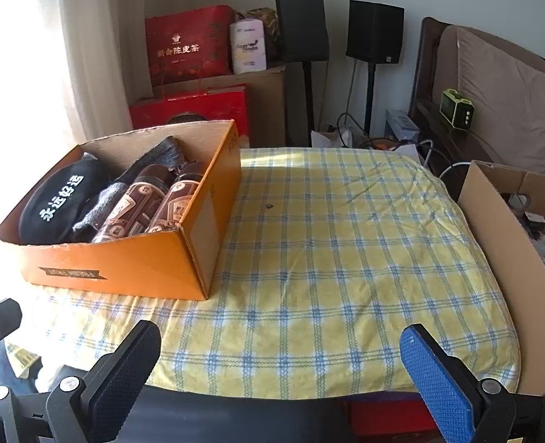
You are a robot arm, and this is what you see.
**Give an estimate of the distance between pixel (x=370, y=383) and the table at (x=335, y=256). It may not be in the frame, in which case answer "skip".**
Approx. 14.3 cm.

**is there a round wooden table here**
No.

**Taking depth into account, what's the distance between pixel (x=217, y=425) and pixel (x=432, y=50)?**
Approx. 125.3 cm.

